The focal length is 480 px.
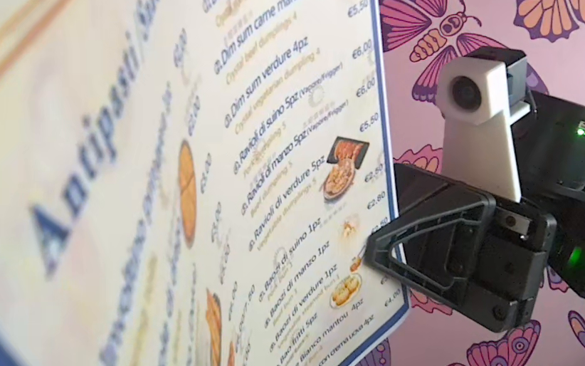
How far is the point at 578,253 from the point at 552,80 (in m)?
0.385

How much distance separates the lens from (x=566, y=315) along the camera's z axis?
0.732 metres

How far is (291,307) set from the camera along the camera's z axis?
0.729 ft

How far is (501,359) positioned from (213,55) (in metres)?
0.767

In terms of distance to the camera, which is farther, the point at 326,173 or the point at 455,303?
the point at 455,303

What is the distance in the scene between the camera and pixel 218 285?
154mm

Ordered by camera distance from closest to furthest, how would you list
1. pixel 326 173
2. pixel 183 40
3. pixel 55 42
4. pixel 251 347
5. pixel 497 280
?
1. pixel 55 42
2. pixel 183 40
3. pixel 251 347
4. pixel 326 173
5. pixel 497 280

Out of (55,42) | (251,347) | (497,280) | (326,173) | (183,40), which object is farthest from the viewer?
(497,280)

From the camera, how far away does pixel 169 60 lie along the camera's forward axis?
100 mm

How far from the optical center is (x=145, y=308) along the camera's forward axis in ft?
0.308

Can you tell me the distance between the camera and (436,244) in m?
0.295

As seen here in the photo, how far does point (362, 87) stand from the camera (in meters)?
0.212

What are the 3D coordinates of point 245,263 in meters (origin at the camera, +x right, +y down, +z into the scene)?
(-0.018, 0.026, 0.175)

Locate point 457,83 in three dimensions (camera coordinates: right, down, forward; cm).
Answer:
(9.7, -5.6, 28.4)

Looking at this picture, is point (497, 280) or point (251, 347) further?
point (497, 280)

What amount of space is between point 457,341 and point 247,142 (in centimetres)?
69.9

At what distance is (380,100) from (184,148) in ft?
0.443

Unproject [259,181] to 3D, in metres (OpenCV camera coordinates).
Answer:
(-0.012, -0.001, 0.171)

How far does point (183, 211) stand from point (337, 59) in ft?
0.338

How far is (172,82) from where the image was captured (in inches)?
4.02

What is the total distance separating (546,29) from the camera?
0.648 m

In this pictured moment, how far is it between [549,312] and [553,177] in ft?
1.549
